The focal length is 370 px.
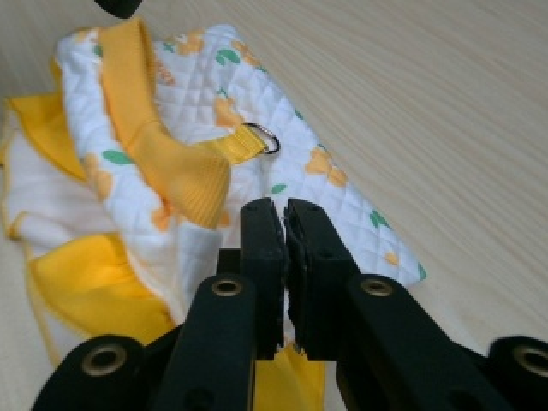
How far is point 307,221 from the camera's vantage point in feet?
0.29

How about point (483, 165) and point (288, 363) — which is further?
point (483, 165)

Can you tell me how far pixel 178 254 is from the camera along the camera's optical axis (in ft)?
0.37

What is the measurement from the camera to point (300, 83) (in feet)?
0.89

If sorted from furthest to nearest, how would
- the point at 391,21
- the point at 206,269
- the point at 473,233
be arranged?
the point at 391,21 → the point at 473,233 → the point at 206,269

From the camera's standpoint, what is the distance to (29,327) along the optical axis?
16.5cm

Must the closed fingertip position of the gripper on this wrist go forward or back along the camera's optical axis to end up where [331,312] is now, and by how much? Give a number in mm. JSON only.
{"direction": "back", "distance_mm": 39}

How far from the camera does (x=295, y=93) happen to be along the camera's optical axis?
26.6 centimetres

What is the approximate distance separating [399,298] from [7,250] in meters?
0.20

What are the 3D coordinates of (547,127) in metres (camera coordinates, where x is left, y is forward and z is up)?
(-0.188, 0.271, 0.054)

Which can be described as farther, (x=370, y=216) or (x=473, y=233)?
(x=473, y=233)

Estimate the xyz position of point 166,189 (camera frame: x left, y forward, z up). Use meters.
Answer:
(0.039, 0.133, 0.006)

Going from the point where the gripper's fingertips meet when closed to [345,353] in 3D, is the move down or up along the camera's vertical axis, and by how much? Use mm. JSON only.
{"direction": "down", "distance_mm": 22}

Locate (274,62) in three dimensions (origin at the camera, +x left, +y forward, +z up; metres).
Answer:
(0.000, 0.283, 0.108)

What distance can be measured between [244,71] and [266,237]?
0.16 meters

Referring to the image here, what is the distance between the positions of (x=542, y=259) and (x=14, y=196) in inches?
11.60

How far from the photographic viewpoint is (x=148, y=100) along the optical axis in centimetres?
15.7

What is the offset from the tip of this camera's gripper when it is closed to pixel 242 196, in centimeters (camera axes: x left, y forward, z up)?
(1.5, 6.0, 1.1)

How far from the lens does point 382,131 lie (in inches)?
10.02

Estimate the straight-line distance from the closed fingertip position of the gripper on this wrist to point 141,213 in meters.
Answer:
0.04

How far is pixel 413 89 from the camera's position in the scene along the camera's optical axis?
0.917 feet

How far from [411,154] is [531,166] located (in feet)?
0.25

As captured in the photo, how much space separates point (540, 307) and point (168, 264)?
7.40 inches

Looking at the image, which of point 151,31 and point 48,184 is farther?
point 151,31

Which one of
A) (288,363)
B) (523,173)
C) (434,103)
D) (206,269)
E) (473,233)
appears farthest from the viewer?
(434,103)

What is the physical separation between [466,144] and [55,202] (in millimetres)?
258

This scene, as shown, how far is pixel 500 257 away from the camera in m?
0.21
